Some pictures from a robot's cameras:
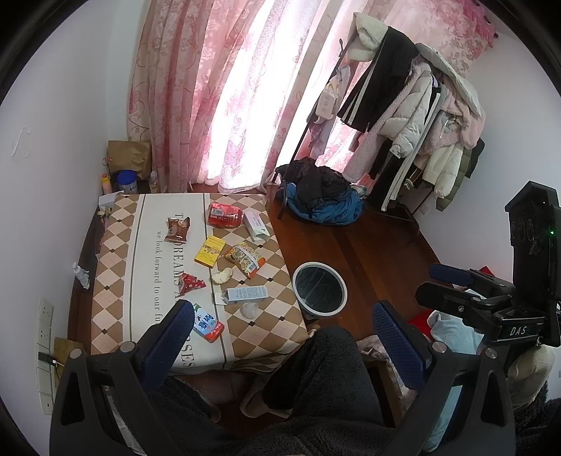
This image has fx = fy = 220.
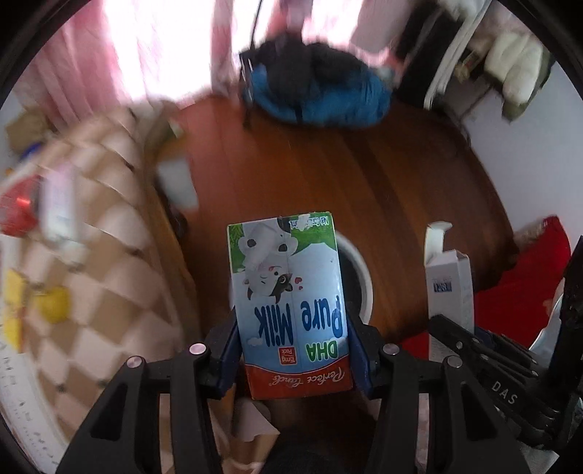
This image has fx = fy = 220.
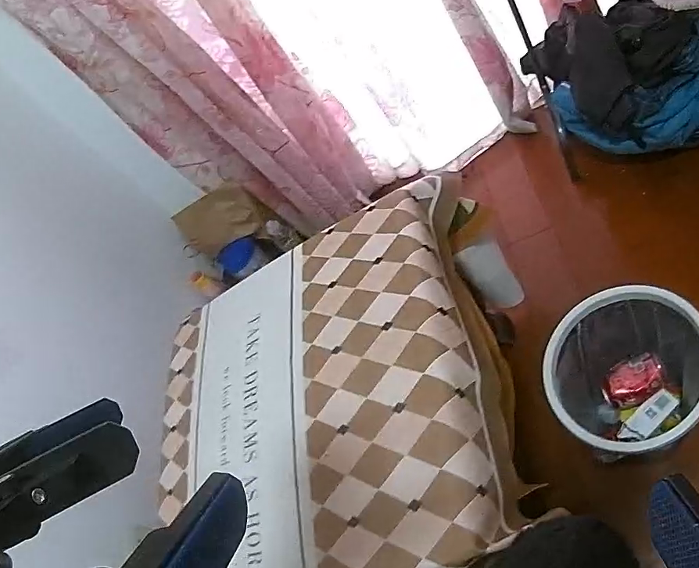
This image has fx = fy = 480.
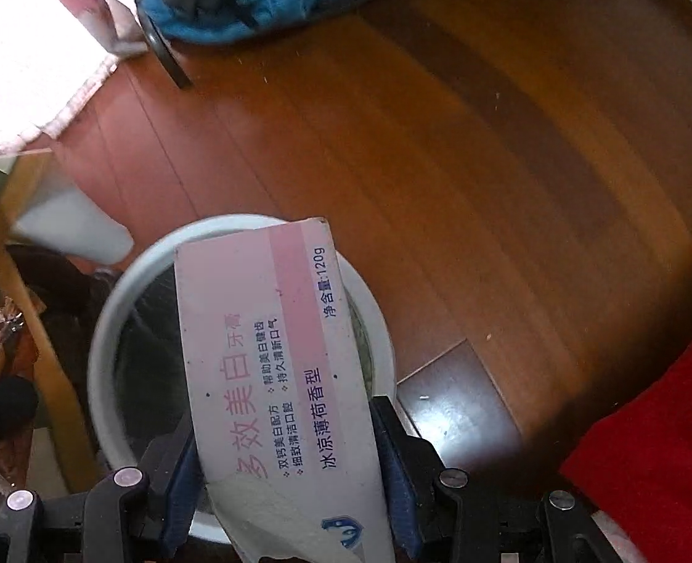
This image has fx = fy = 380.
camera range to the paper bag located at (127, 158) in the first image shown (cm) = 97.8
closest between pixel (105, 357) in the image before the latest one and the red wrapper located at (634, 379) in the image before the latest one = red wrapper located at (634, 379) in the image before the latest one
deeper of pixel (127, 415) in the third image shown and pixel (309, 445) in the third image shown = pixel (127, 415) in the third image shown
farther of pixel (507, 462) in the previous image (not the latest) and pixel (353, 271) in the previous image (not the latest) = pixel (353, 271) in the previous image (not the latest)
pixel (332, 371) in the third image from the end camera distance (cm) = 8.6
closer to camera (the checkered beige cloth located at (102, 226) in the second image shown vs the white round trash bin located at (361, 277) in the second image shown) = checkered beige cloth
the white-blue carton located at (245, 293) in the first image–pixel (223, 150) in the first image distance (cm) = 100.1
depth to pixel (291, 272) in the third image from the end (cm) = 9.2
